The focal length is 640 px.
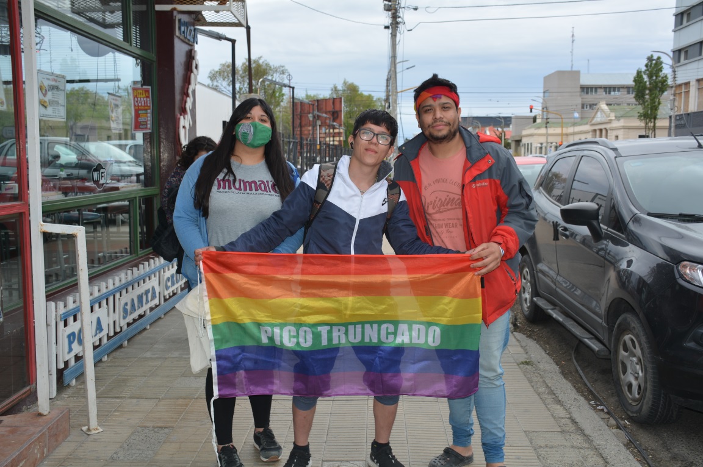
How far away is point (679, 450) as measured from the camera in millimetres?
4242

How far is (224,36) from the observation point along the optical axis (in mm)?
10531

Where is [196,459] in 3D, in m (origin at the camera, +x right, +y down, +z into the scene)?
(-0.91, 1.34, 3.78)

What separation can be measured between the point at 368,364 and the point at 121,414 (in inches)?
79.9

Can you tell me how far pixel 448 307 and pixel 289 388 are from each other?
37.6 inches

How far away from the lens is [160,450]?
3.90m

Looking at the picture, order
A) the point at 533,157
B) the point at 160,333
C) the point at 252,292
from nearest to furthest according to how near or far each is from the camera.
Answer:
1. the point at 252,292
2. the point at 160,333
3. the point at 533,157

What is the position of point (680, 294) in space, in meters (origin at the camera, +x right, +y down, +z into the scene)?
(2.06, 0.38, 4.00)

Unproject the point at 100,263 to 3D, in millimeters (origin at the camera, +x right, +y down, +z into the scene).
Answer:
(-2577, 304, 6598)

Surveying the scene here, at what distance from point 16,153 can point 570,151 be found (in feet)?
17.2

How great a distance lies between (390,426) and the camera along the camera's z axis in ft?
11.7

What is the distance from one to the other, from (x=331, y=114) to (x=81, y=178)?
990 inches

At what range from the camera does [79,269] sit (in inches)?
156

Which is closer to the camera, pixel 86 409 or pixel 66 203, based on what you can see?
pixel 86 409

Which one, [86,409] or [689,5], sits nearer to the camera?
[86,409]

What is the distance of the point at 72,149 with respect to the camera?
6008 millimetres

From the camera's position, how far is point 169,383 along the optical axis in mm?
5090

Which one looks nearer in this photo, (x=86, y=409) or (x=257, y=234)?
(x=257, y=234)

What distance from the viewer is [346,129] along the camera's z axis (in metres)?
75.9

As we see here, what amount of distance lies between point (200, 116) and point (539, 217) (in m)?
17.4

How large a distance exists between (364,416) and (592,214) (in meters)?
2.33

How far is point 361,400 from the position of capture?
4789mm

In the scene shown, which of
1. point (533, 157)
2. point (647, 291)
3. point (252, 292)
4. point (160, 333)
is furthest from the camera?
point (533, 157)
